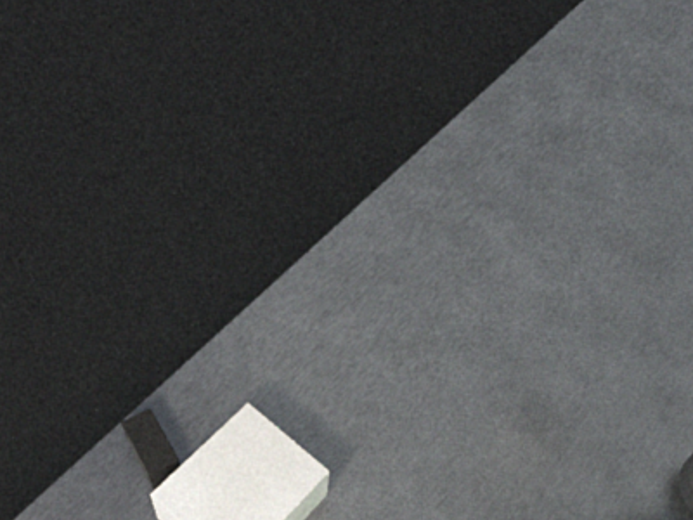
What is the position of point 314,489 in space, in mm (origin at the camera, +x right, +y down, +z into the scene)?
(-29, 209, 840)

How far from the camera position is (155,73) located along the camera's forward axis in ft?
8.131

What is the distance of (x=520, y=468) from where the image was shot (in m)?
0.919

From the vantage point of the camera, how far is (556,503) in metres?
0.900

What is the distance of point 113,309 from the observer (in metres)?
2.049

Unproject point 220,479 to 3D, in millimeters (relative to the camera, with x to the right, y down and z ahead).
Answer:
(-112, 197, 833)

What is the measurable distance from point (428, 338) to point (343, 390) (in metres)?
0.113

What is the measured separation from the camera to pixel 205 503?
819 mm

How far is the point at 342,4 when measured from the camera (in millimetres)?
2693

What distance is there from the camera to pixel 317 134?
7.839ft

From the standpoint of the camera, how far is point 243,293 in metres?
2.092
